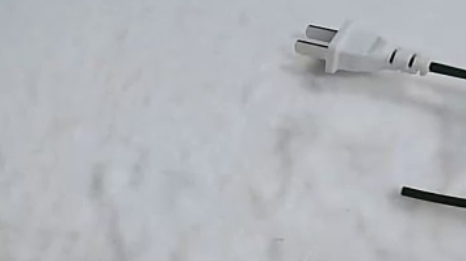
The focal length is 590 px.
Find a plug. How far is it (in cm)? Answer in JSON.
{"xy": [355, 49], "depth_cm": 23.5}
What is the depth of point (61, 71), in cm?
27.0
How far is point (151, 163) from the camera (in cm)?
23.8
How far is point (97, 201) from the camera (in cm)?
23.2
